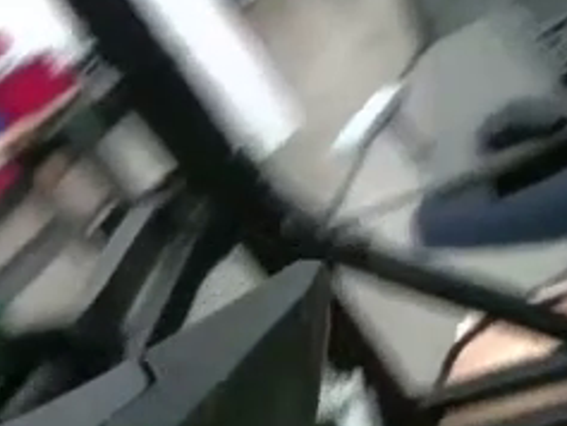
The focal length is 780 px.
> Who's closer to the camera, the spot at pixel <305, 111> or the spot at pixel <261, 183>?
The spot at pixel <261, 183>
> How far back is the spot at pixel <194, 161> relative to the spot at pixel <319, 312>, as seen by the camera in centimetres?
41.4 cm
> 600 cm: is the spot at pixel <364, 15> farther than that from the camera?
No
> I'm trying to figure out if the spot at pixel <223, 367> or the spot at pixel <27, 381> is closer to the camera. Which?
The spot at pixel <223, 367>
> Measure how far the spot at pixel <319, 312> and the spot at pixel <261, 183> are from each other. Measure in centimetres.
42.1 cm
